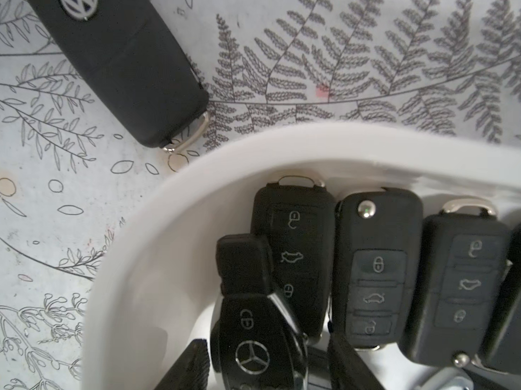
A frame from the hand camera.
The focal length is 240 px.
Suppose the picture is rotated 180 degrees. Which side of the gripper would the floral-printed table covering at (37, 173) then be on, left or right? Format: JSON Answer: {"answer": "right"}
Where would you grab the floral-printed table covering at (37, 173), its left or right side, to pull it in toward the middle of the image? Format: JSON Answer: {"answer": "right"}
